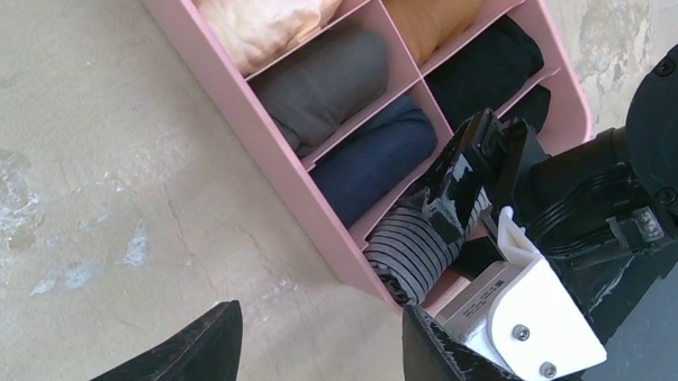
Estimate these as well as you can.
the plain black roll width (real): 51 mm
